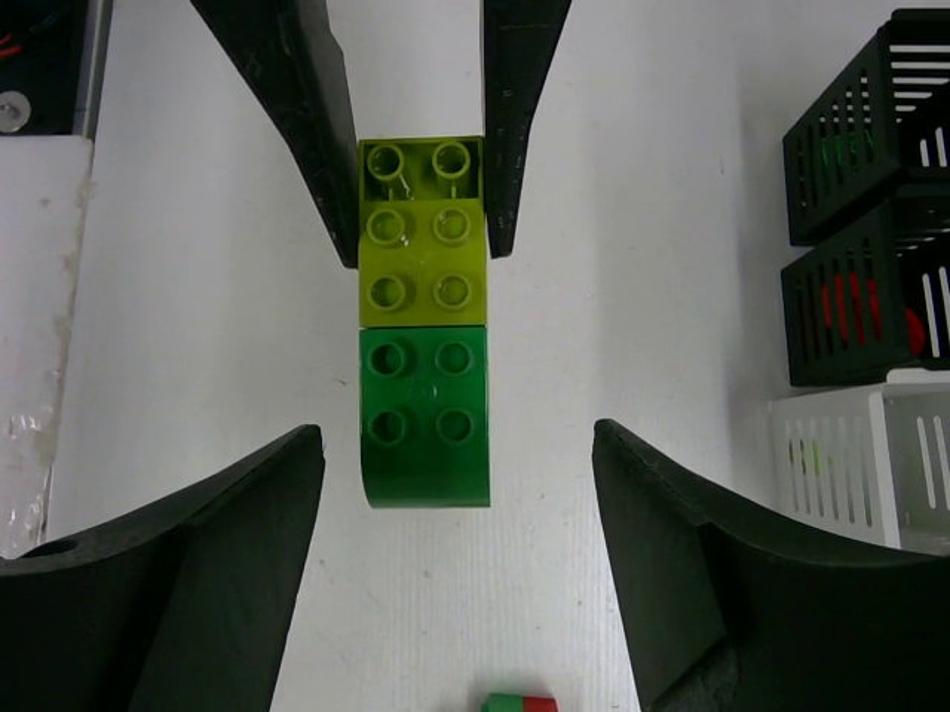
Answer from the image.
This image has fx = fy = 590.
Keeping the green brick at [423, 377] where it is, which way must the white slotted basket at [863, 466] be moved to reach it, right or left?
Left

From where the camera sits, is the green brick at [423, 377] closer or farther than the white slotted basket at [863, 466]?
Closer

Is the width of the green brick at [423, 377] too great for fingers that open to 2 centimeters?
Yep

